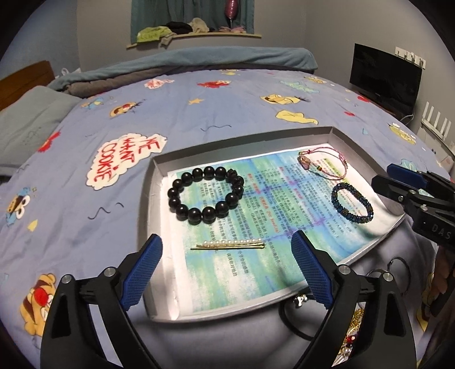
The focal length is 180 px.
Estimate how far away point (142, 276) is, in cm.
7.8
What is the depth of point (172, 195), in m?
0.19
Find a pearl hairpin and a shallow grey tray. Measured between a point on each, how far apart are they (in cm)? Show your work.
Pearl hairpin: pixel (227, 244), depth ~ 15.7 cm
Shallow grey tray: pixel (159, 170), depth ~ 22.1 cm
Difference across the image ~ 11.8 cm
Depth difference = 22.1 - 15.7 = 6.4 cm
Total distance = sqrt(difference across the image**2 + depth difference**2) = sqrt(11.8**2 + 6.4**2) = 13.4 cm
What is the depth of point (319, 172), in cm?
22.1
